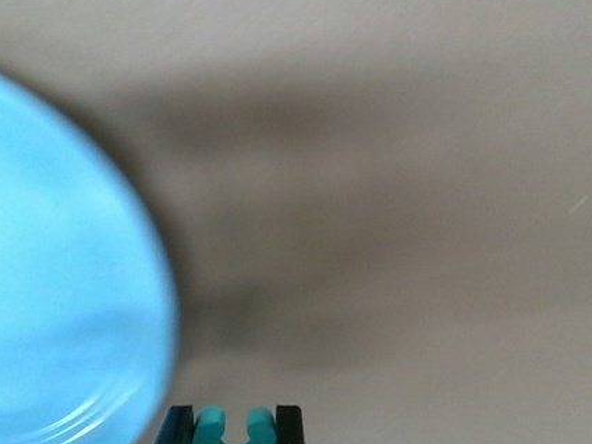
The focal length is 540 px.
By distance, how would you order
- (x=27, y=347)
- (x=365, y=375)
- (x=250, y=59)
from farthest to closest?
1. (x=365, y=375)
2. (x=27, y=347)
3. (x=250, y=59)

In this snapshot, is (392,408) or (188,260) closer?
(188,260)

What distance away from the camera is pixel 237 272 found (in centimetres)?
22.2

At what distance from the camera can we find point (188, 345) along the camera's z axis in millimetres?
231

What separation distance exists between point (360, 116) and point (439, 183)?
0.043 m

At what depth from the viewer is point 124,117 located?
19.7 cm

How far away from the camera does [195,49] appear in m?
0.192

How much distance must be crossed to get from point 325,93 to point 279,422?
0.118m

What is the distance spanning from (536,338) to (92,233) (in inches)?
7.78

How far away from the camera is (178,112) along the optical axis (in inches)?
7.82

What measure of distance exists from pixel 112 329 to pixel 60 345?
25 millimetres

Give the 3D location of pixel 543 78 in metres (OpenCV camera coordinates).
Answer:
(0.093, -0.054, 0.209)

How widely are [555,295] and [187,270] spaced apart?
160 millimetres

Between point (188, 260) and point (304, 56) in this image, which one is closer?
point (304, 56)

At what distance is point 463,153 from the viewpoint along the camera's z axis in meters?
0.215

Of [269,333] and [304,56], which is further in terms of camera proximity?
[269,333]

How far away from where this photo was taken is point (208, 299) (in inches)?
8.86

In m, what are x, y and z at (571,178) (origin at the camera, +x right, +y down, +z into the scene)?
(0.111, -0.017, 0.223)

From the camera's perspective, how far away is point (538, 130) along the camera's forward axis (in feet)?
0.706

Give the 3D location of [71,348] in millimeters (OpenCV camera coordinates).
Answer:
(-93, 53, 217)

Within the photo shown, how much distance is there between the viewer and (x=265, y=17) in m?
0.191

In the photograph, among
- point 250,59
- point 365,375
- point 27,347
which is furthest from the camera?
point 365,375

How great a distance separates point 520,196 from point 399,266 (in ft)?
0.184
